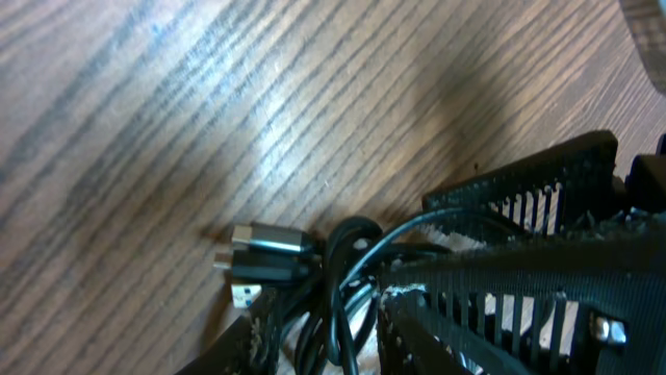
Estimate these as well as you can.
Query: the depth at pixel x=427, y=283? Tell me briefly.
Result: That's 11 cm.
Query: does the camera sit more than 3 cm from pixel x=270, y=330
Result: yes
Query: Given 6 cm, is pixel x=72, y=177 nearer the camera than that?
Result: no
Query: Find the depth of pixel x=264, y=230. Tell me briefly.
Result: Close to 14 cm.
